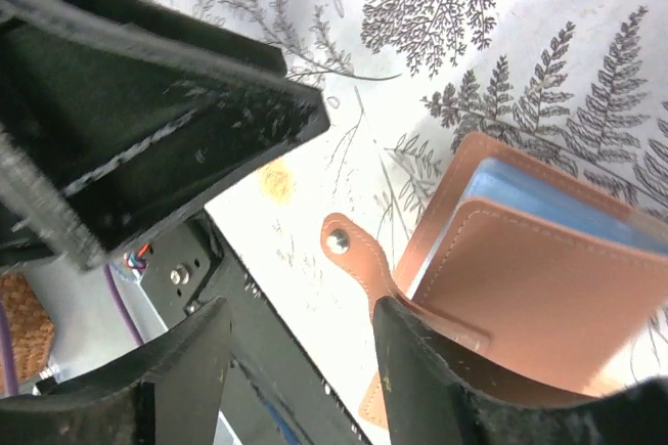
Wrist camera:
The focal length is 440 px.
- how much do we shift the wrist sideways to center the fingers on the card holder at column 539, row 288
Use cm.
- Right by 7.3 centimeters
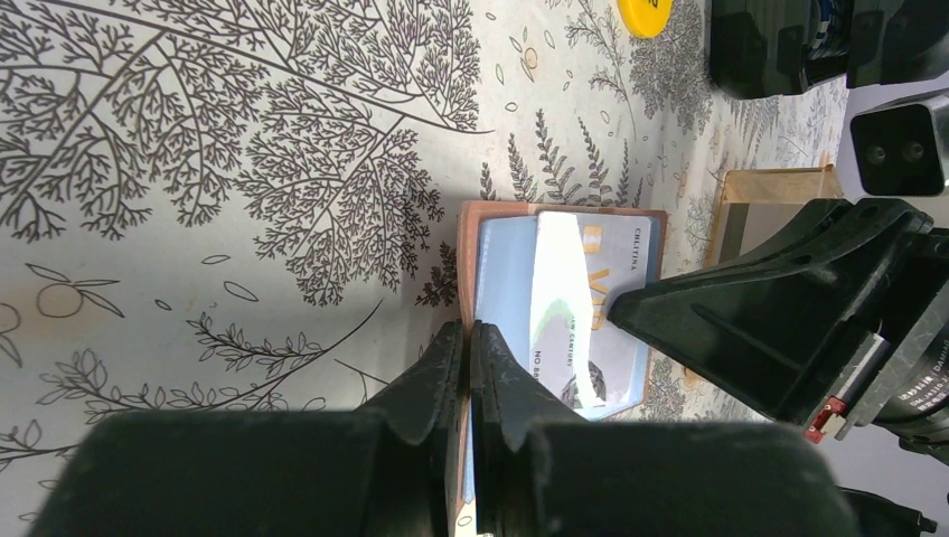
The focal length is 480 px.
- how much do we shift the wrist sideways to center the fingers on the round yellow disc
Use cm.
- Right by 8.2 centimeters
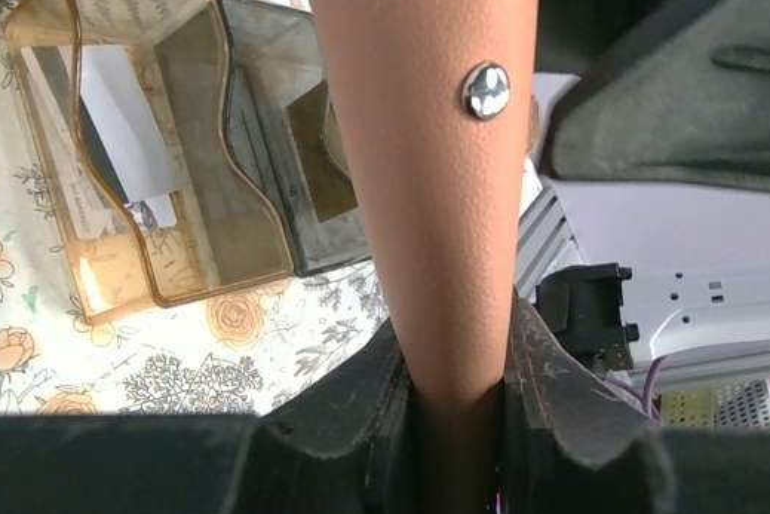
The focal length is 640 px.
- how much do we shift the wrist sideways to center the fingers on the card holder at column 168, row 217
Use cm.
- Left by 16.6 centimeters
